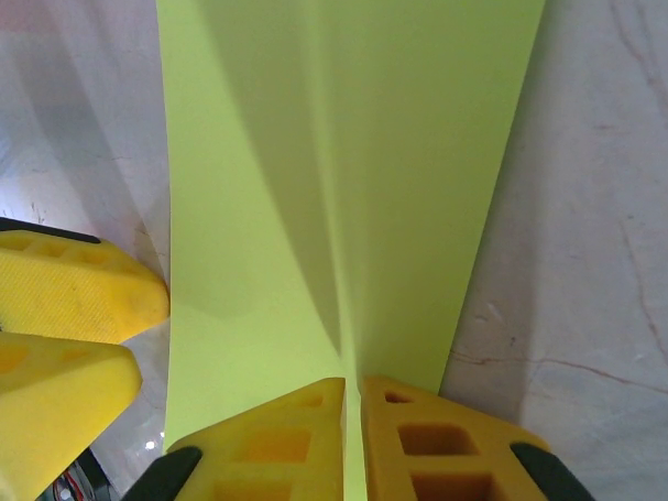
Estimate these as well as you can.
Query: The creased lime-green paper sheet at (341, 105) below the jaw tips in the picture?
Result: no
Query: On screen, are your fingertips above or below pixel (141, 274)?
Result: below
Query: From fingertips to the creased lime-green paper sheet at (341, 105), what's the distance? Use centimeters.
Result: 6.1
